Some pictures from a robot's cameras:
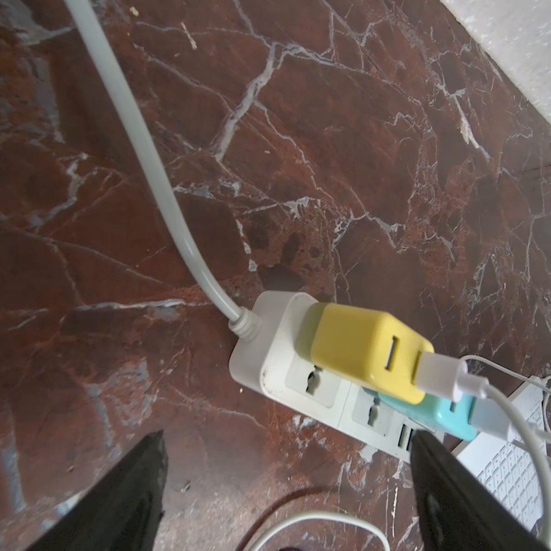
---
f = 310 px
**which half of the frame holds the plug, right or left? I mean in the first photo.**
right

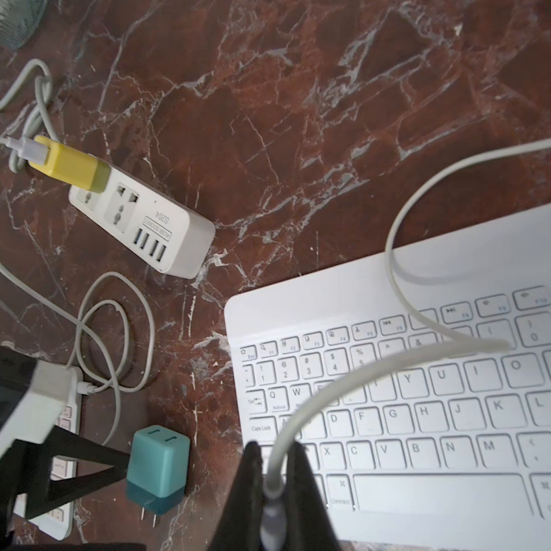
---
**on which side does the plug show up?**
left

